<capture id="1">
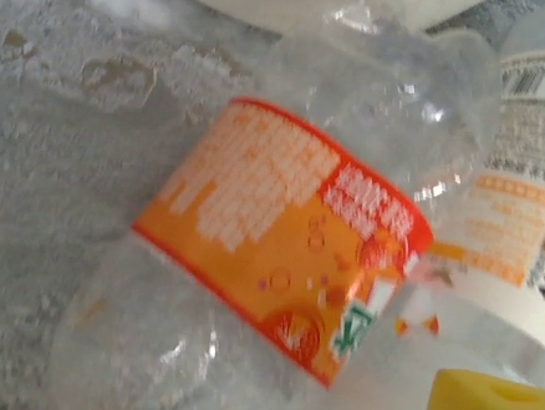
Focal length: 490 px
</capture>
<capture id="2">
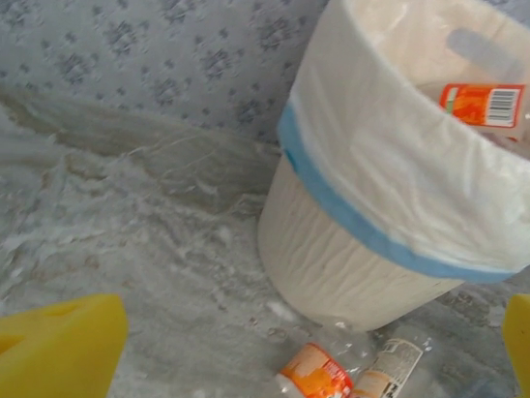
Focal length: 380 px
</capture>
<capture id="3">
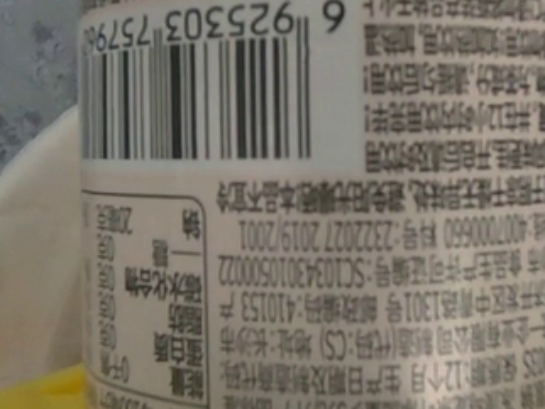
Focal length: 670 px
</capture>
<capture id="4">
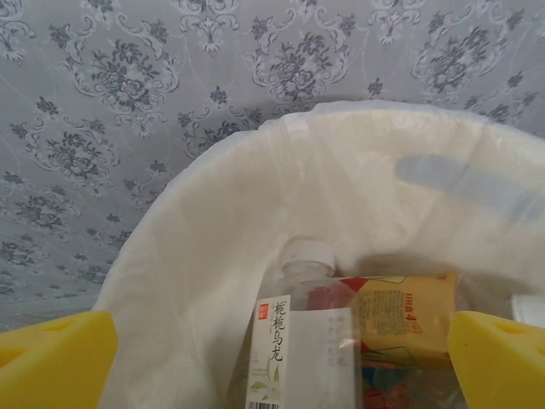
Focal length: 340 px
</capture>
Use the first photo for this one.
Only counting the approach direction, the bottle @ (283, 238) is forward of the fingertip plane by 1.7 cm.
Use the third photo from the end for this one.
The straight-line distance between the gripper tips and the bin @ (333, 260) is 24.4 cm.
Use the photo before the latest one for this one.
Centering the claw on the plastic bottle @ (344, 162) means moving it 0.1 cm to the left and 4.8 cm up.
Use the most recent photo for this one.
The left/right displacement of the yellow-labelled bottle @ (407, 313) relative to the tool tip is 8.7 cm to the right.
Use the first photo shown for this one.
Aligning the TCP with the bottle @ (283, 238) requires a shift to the right.
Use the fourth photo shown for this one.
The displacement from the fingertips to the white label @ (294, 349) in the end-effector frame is 0.9 cm to the right, 10.5 cm down and 8.5 cm forward.
